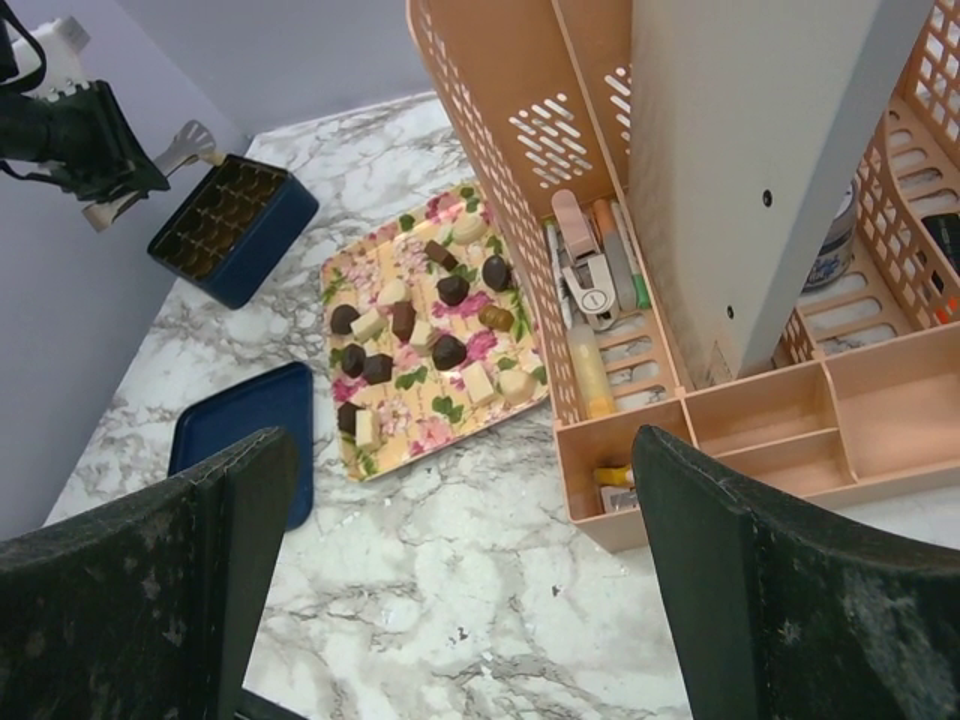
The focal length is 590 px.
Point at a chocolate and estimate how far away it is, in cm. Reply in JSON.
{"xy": [447, 351], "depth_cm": 54.1}
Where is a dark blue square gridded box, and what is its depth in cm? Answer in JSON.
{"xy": [242, 218], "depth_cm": 75.4}
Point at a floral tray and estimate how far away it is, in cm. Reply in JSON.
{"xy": [425, 411], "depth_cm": 54.0}
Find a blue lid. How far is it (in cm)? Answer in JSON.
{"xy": [275, 398], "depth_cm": 63.7}
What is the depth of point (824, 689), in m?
0.068
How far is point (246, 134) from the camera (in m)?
0.977
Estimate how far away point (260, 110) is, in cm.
92.2
